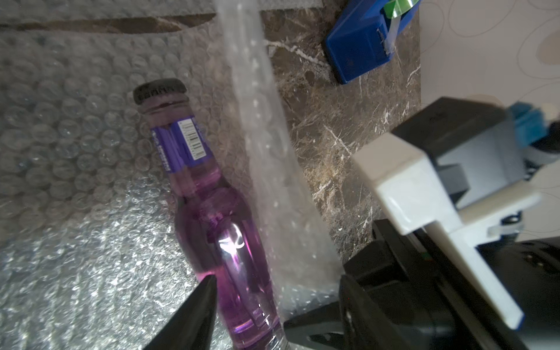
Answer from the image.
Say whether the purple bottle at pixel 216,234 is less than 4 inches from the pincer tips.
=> Yes
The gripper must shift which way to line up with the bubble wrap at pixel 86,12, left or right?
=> left
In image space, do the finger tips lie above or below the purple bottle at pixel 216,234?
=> Below
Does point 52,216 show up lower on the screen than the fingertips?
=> No
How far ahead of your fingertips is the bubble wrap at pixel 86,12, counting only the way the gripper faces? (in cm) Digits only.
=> 7.8
